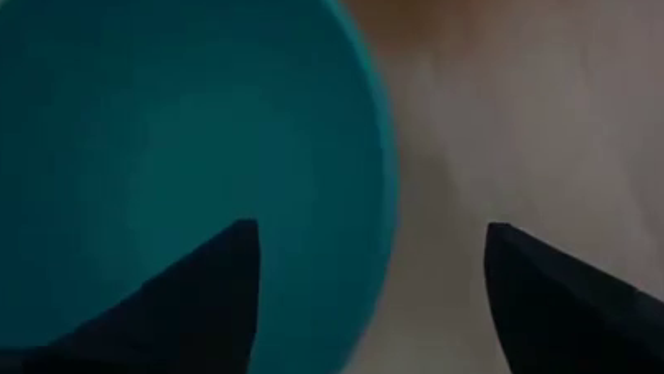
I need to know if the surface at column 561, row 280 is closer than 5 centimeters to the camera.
No.
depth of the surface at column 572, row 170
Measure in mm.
Roughly 175 millimeters.
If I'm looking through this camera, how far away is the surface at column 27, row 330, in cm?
Roughly 17.5 centimeters.
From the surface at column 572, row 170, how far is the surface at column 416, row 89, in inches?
Roughly 2.3 inches.
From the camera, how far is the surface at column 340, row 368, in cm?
Roughly 12.6 centimeters.
